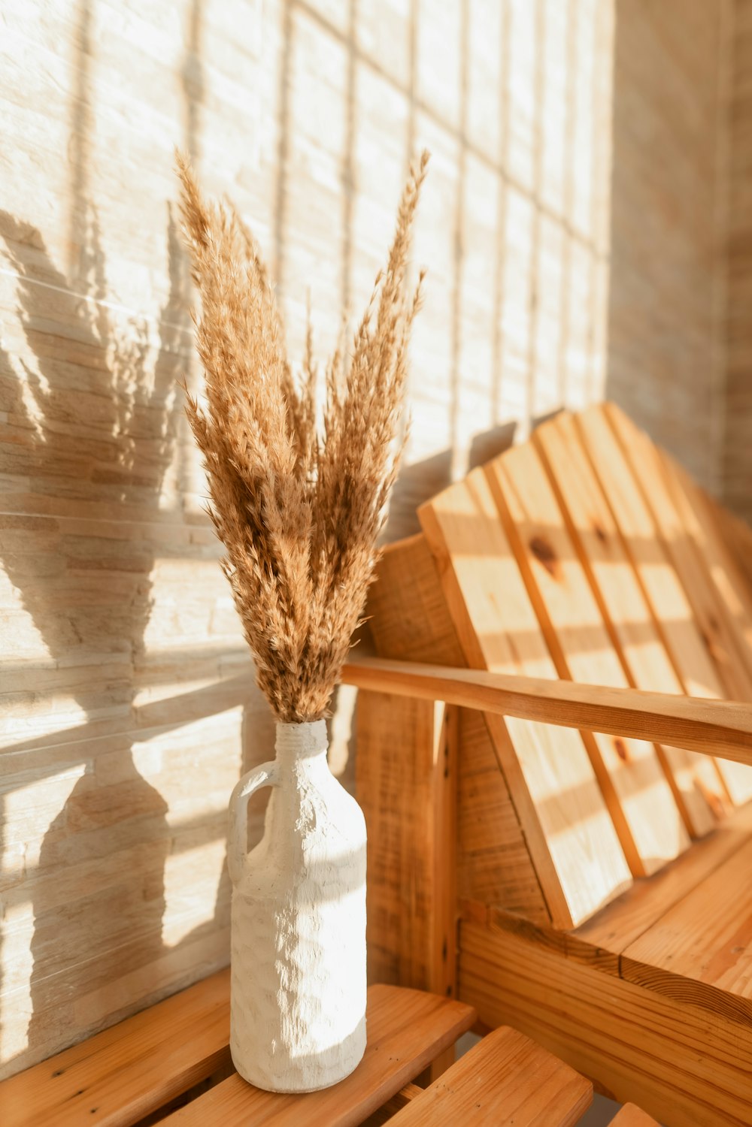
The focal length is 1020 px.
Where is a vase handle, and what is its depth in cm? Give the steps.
Position in the image: (241, 814)
Opposite edges: (230, 879), (262, 763)
Apparent size = √((262 − 230)² + (879 − 763)²) = 120 px
True size ≈ 9.0 cm
Depth = focal length × true size / apparent size = 1020 × 9.0 / 120 = 76.5 cm
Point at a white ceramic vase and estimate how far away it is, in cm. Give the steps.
Position in the image: (299, 920)
Opposite edges: (295, 1089), (299, 723)
Apparent size = √((299 − 295)² + (1089 − 723)²) = 366 px
True size ≈ 27.0 cm
Depth = focal length × true size / apparent size = 1020 × 27.0 / 366 = 75.2 cm
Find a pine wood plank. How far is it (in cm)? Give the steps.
Position in the image: (517, 744)
Opposite edges: (452, 487), (594, 910)
Apparent size = √((594 − 452)² + (910 − 487)²) = 446 px
True size ≈ 41.4 cm
Depth = focal length × true size / apparent size = 1020 × 41.4 / 446 = 94.7 cm
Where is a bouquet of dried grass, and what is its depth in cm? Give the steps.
Position in the image: (290, 459)
Opposite edges: (182, 157), (313, 716)
Apparent size = √((313 − 182)² + (716 − 157)²) = 574 px
True size ≈ 42.6 cm
Depth = focal length × true size / apparent size = 1020 × 42.6 / 574 = 75.7 cm
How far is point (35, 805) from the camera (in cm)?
78.6
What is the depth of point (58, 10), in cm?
79.5
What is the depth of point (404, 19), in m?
1.12
